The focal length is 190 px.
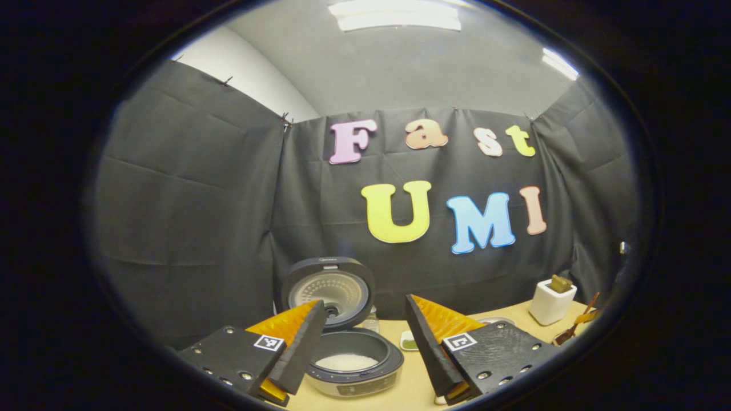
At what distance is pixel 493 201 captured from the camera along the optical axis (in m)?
0.844

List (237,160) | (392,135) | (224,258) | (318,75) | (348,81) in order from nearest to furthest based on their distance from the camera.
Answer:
(224,258) < (237,160) < (392,135) < (318,75) < (348,81)

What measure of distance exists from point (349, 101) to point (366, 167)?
245.1 centimetres

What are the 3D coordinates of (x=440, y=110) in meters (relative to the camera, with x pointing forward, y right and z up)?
(1.099, 0.551, 0.814)

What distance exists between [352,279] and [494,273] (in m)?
0.809

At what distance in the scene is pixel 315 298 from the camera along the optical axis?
415 millimetres

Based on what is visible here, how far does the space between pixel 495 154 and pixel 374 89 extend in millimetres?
2325

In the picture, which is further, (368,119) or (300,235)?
(368,119)

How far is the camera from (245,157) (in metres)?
0.860

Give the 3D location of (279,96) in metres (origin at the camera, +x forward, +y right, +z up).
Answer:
(1.846, -1.187, 1.706)

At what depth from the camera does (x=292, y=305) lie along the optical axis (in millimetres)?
379

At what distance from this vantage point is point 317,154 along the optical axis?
3.639 feet

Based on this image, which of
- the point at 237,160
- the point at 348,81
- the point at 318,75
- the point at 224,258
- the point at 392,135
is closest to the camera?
the point at 224,258

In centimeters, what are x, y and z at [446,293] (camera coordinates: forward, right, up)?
(77.5, 40.9, -50.3)

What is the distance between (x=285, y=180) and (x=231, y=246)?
1.875 feet

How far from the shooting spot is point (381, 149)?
1.054m

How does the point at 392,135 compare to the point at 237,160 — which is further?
the point at 392,135

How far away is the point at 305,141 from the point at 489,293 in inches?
62.74

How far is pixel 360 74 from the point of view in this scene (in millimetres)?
1992

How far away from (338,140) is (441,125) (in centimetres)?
71.2

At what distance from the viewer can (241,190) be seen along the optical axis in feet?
2.703

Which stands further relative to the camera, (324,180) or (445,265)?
(324,180)

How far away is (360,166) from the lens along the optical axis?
40.84 inches
